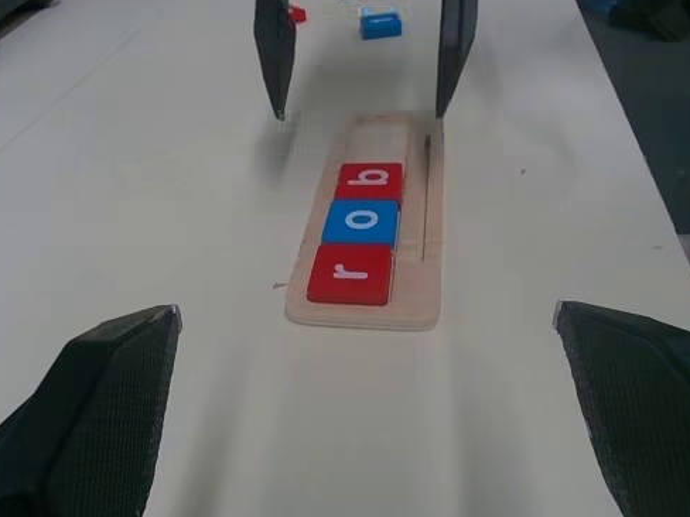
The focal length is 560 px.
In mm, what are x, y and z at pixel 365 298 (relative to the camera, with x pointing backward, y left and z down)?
(-210, -7, 15)

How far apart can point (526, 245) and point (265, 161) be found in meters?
0.146

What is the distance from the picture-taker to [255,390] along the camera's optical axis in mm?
190

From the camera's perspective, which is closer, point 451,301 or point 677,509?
point 677,509

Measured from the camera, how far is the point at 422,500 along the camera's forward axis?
0.157m

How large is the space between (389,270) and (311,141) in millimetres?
125

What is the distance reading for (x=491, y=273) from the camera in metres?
0.225

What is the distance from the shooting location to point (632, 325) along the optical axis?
8.3 centimetres

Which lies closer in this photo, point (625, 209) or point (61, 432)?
point (61, 432)

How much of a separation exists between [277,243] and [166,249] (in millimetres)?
52

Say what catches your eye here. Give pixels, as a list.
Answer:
- red block (296, 14)

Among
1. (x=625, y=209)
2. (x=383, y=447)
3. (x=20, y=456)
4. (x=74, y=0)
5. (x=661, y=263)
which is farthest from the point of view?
(x=74, y=0)

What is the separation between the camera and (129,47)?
0.474 m

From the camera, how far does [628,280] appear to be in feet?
0.712

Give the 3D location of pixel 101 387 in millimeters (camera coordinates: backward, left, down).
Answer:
(-69, 31, 17)

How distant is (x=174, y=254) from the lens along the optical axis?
0.251 m

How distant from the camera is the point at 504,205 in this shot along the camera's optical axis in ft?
0.849

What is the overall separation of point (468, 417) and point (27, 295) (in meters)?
0.191
